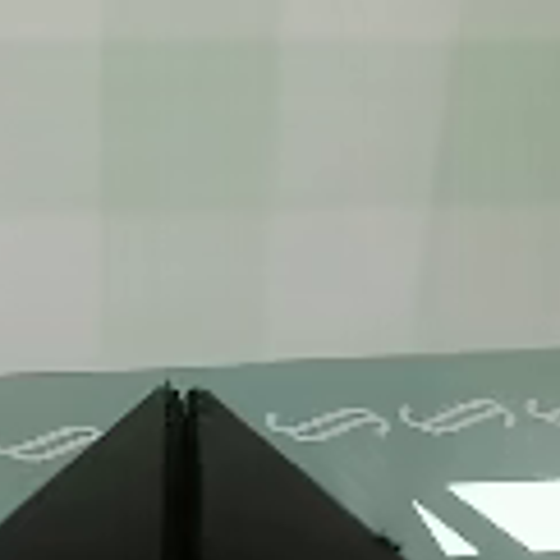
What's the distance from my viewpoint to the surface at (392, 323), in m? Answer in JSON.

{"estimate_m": 0.279}

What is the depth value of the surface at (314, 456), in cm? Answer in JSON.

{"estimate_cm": 28.8}

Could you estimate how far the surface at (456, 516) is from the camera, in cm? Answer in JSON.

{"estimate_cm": 30.5}

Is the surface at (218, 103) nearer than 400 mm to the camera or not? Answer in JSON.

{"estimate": true}

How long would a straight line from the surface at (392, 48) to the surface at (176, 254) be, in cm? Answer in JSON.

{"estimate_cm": 6.9}

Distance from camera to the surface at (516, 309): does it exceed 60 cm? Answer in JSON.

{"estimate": false}

